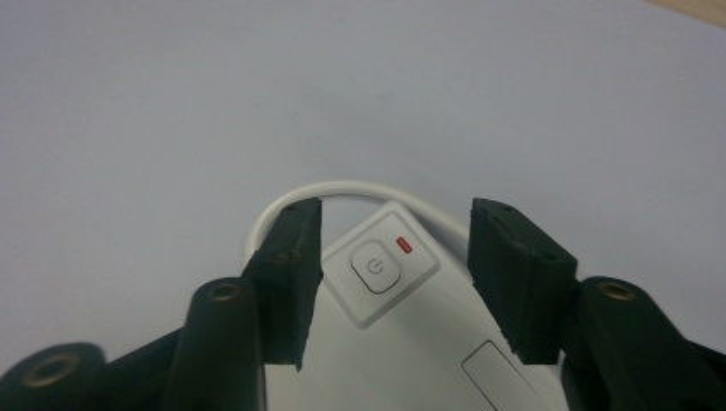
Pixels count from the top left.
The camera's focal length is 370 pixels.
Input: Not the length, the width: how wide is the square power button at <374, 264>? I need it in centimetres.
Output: Approximately 1.2 centimetres
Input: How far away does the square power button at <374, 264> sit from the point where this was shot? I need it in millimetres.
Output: Approximately 136 millimetres
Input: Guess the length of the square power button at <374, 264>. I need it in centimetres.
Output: Approximately 1.9 centimetres
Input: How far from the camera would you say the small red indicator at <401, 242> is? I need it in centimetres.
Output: Approximately 13.9 centimetres
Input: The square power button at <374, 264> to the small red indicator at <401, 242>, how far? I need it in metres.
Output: Approximately 0.013 metres
